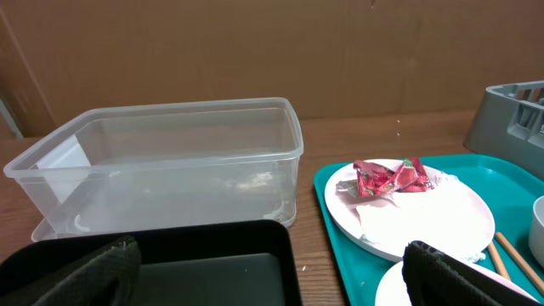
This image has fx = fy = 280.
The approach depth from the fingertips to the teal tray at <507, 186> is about 25 cm.
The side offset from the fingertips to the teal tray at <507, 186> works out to 33 cm to the right.
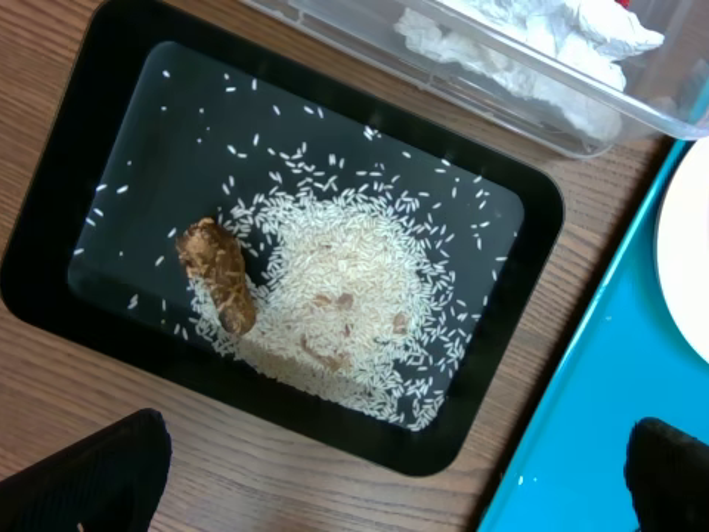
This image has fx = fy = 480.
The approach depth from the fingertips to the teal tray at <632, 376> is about 18 cm.
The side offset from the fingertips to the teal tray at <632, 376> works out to 15 cm to the right.
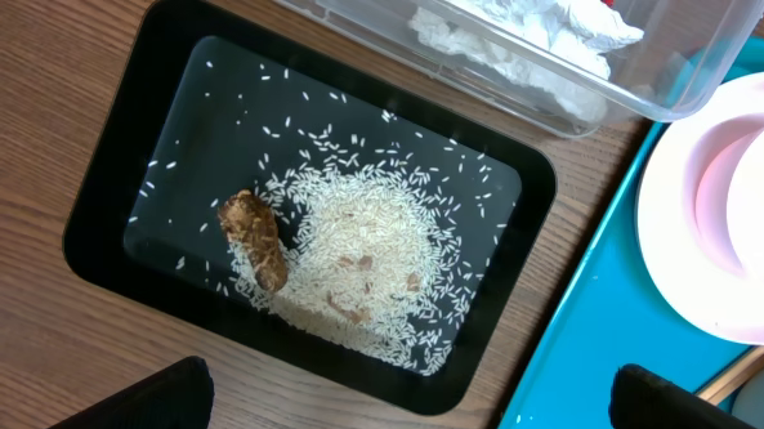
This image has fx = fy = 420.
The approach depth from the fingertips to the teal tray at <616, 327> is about 18 cm.
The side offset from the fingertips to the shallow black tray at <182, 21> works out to 14 cm to the left.
